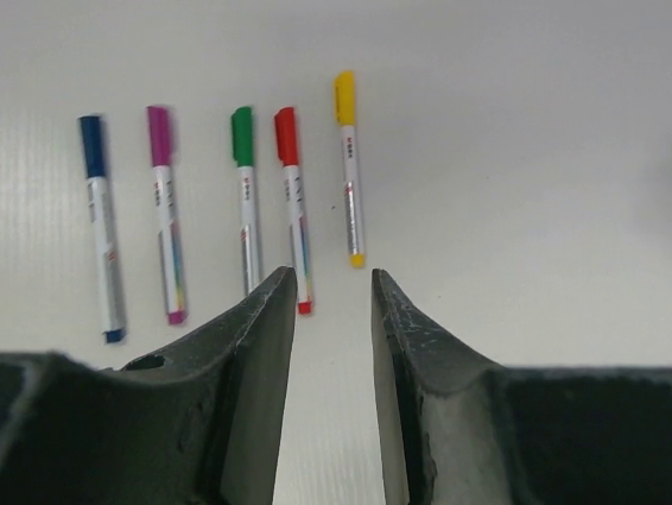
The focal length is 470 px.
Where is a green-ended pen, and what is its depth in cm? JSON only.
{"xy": [241, 121], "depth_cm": 31.1}
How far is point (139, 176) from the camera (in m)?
0.297
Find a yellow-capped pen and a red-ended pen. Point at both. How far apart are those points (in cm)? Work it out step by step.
Yellow-capped pen: at (344, 82), depth: about 33.9 cm
Red-ended pen: at (286, 115), depth: about 32.0 cm
Difference across the image: about 4.9 cm
Depth difference = 33.9 - 32.0 = 1.9 cm
Straight-line distance = sqrt(difference across the image^2 + depth difference^2) = sqrt(4.9^2 + 1.9^2) = 5.3 cm
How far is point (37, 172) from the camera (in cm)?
28.2
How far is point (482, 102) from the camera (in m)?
0.372
